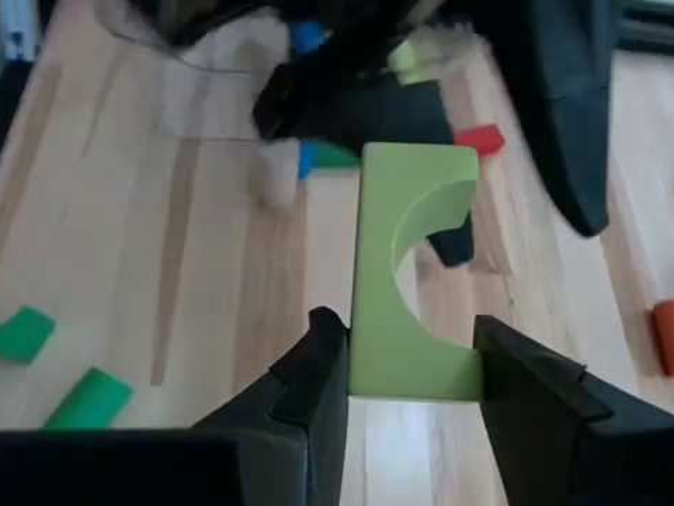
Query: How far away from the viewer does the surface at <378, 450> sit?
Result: 11.9 inches.
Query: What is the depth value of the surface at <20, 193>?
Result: 13.9 inches.
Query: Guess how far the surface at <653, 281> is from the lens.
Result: 15.0 inches.
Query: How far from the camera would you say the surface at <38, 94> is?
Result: 15.4 inches.
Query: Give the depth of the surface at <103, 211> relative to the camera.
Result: 13.9 inches.
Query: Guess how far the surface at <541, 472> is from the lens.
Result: 2.7 inches.
